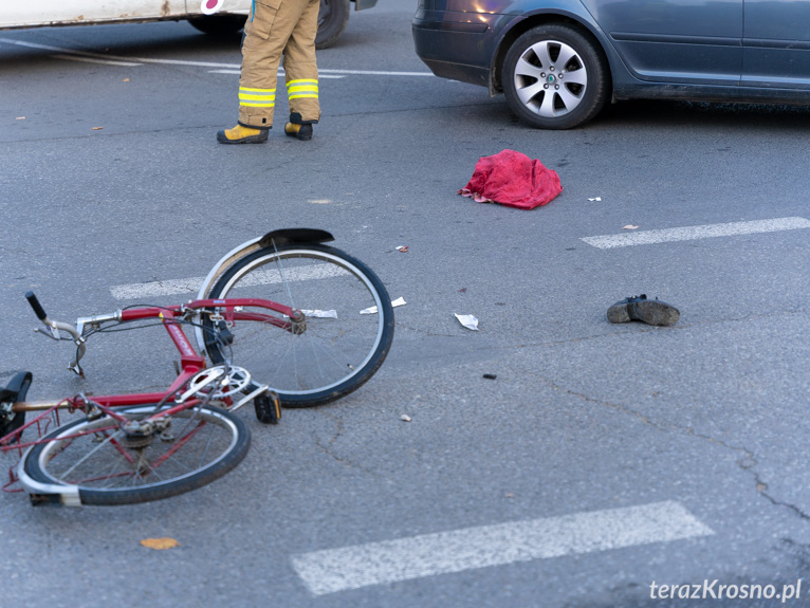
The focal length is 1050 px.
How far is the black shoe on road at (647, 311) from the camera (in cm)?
464.1
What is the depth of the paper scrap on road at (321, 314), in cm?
475.0
